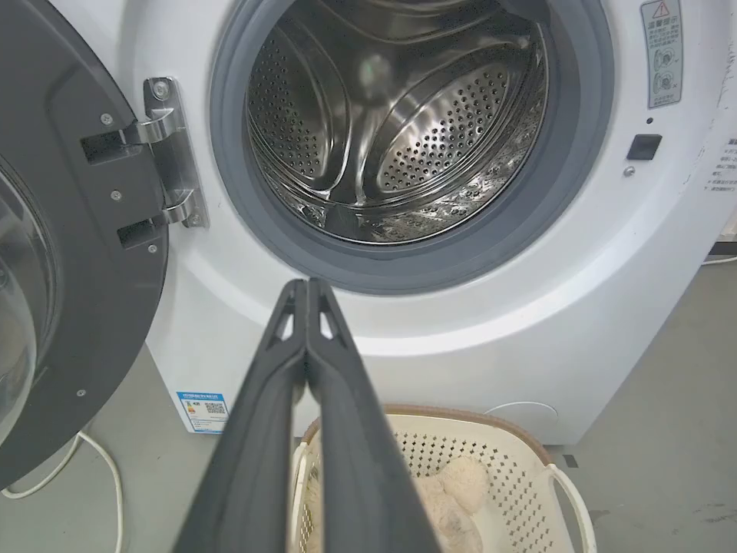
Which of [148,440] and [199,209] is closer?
[199,209]

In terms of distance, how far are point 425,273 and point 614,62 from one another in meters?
0.24

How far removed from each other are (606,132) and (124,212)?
0.41m

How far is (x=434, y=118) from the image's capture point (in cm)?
68.4

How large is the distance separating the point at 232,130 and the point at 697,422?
860 millimetres

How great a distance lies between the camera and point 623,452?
64.3cm

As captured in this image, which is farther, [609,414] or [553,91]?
[609,414]

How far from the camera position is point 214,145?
0.32 m

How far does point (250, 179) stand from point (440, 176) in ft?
1.54

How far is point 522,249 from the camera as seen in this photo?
407mm

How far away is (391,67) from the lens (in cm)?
62.8

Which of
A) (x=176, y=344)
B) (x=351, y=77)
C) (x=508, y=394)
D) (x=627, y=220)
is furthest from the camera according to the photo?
(x=351, y=77)

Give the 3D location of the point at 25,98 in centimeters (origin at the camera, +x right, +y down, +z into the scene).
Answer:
(-21.6, -11.3, 20.2)

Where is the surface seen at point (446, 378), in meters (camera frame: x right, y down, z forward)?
(0.096, 0.129, 0.497)

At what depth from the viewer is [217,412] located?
0.54 m

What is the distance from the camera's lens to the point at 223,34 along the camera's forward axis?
0.27 meters

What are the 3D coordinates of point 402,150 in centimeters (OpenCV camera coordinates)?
(6.1, -23.8, 71.6)

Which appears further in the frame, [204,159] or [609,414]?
[609,414]

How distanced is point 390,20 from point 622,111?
40.8 cm

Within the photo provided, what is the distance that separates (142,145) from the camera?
0.28 meters

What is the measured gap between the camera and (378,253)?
47.6 cm

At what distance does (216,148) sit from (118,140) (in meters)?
0.08

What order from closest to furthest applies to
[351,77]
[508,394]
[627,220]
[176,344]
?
[627,220], [176,344], [508,394], [351,77]
